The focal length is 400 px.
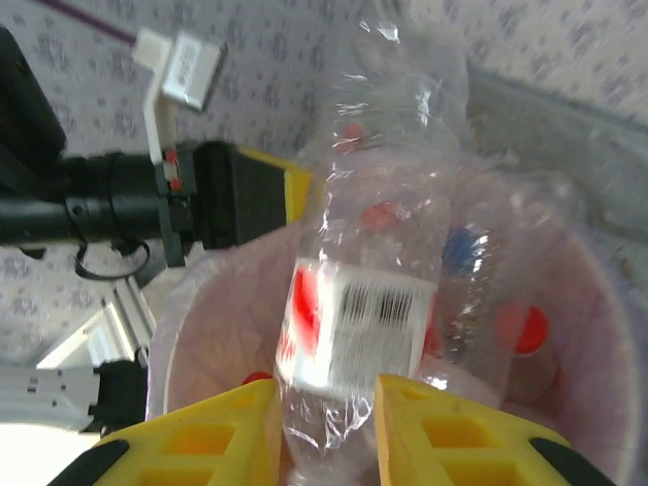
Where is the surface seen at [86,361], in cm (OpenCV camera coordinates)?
(-42.6, 21.3, 71.6)

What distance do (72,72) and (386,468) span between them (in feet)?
2.186

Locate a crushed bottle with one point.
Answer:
(369, 254)

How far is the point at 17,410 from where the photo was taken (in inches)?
16.40

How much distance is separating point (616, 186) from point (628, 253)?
0.100m

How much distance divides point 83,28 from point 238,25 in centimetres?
22.8

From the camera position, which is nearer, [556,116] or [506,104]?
[556,116]

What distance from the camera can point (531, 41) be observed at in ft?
1.999

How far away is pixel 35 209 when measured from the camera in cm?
22.6

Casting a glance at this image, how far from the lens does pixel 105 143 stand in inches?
24.94

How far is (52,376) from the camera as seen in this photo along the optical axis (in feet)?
1.462

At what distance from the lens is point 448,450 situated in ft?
0.197

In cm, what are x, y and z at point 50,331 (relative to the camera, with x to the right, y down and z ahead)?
(-51.8, 16.8, 75.5)

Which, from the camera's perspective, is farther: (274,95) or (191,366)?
(274,95)

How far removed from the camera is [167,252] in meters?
0.225

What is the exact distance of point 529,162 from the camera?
0.589 m

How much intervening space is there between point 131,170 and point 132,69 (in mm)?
458

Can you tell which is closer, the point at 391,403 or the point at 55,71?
the point at 391,403
